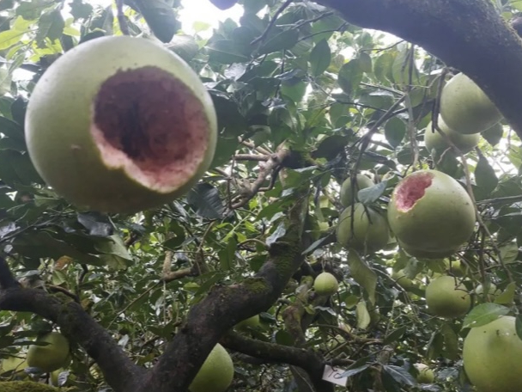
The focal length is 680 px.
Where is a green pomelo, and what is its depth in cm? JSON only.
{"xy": [121, 125], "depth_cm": 59.6}
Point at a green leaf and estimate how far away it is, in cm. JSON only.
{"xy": [150, 5], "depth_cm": 66.7}
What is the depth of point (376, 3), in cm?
66.9
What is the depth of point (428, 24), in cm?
68.7
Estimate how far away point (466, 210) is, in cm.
78.1
